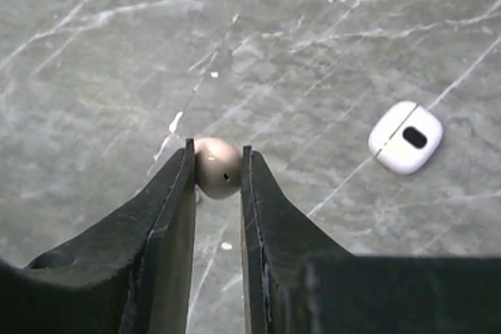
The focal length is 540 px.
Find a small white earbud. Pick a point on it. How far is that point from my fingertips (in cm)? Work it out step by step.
Where the fingertips would meet: at (217, 163), depth ~ 14.9 cm
Small white earbud: at (219, 160), depth ~ 14.9 cm
Forward = object depth - fingertip depth = 14.9 - 14.9 = 0.0 cm
Right of the fingertips ~ 0.0 cm
Down from the fingertips ~ -0.1 cm
Total distance = sqrt(forward**2 + right**2 + down**2) = sqrt(0.0**2 + 0.0**2 + (-0.1)**2) = 0.1 cm
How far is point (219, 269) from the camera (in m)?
0.403
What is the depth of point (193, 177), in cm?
13.4
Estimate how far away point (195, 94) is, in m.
0.455
